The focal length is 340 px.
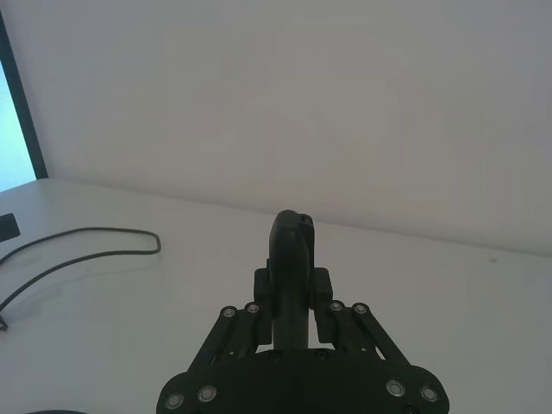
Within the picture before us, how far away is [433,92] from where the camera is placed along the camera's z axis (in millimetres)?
455

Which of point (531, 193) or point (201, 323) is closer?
point (201, 323)

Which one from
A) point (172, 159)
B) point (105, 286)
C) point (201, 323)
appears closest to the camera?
point (201, 323)

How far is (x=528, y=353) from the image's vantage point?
0.348 metres

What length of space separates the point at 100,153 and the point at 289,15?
0.444m

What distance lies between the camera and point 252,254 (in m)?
0.479

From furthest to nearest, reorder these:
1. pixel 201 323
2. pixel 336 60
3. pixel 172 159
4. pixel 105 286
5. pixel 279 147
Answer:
pixel 172 159 → pixel 279 147 → pixel 336 60 → pixel 105 286 → pixel 201 323

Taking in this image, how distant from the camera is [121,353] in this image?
331 mm

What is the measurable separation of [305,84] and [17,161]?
2.185 ft

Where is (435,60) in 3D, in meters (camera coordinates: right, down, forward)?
(0.206, -0.191, 0.438)

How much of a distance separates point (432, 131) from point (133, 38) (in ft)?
1.592

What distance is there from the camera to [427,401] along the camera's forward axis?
9.4cm

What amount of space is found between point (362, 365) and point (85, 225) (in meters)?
0.537

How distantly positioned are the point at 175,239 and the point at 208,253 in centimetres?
6.2

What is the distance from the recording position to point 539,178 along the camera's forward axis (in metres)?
0.464

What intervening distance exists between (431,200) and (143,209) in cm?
47.2

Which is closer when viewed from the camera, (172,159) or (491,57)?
(491,57)

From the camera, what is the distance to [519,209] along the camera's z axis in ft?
1.600

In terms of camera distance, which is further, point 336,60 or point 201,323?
point 336,60

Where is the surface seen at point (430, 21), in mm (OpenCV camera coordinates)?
(192, -233, 420)

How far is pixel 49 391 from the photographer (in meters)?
0.294

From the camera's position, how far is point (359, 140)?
0.511 metres

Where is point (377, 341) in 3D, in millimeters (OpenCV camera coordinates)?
(39, 53, 133)
